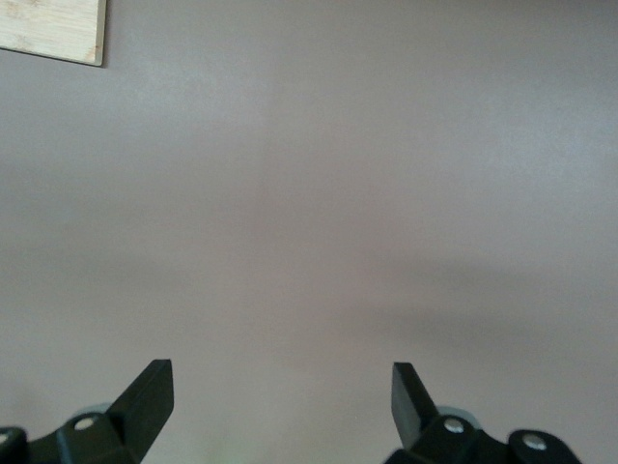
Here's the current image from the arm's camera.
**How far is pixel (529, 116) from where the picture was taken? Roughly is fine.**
about 50 cm

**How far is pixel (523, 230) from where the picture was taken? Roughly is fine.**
about 53 cm

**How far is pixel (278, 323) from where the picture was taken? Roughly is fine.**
about 57 cm

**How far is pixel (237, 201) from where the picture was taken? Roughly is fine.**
about 54 cm

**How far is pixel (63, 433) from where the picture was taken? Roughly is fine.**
about 10 cm

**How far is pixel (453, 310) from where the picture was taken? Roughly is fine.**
about 56 cm

